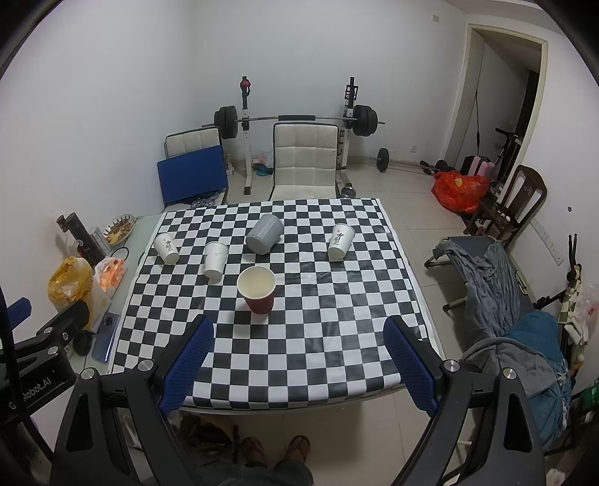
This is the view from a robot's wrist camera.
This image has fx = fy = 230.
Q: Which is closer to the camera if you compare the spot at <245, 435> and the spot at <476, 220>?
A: the spot at <245, 435>
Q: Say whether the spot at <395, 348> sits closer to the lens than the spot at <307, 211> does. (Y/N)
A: Y
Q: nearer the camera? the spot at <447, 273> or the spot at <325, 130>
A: the spot at <325, 130>
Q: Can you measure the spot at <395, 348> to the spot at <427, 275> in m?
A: about 1.76 meters
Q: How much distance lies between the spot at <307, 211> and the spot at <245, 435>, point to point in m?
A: about 1.14 meters
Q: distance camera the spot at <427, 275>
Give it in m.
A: about 1.58 meters
